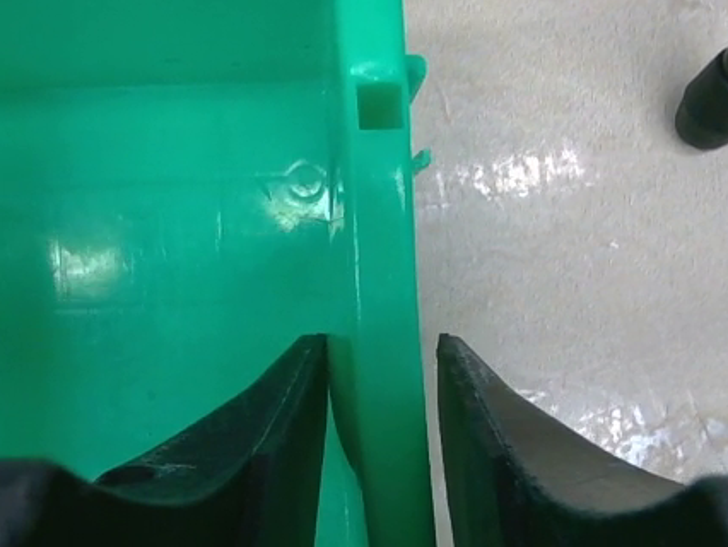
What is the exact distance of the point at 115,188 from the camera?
166mm

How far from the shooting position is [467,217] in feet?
0.59

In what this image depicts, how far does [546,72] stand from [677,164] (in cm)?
4.5

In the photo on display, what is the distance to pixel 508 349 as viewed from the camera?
7.12 inches

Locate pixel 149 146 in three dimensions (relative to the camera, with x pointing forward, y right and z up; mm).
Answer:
(165, -52, 31)

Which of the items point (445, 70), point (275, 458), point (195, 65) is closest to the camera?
point (275, 458)

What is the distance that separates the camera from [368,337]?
0.11 m

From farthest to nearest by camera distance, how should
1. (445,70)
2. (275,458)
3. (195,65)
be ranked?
(445,70) → (195,65) → (275,458)

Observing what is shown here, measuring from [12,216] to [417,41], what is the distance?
0.11 m

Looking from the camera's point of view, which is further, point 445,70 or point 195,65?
point 445,70

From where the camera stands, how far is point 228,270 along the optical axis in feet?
0.55

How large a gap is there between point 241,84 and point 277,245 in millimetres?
40

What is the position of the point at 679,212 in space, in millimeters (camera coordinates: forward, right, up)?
(182, 87, 17)

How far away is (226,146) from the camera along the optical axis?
16.6cm

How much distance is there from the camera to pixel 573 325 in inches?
7.15

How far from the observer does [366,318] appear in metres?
0.11

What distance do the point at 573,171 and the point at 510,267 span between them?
0.03 metres

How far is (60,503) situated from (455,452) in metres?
0.08

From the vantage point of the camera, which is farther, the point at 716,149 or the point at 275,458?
the point at 716,149

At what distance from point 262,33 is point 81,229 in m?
0.07

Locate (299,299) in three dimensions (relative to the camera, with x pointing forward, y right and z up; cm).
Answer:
(16.8, -1.6, -0.7)

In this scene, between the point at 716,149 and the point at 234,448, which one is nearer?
the point at 234,448

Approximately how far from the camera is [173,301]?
0.17 meters
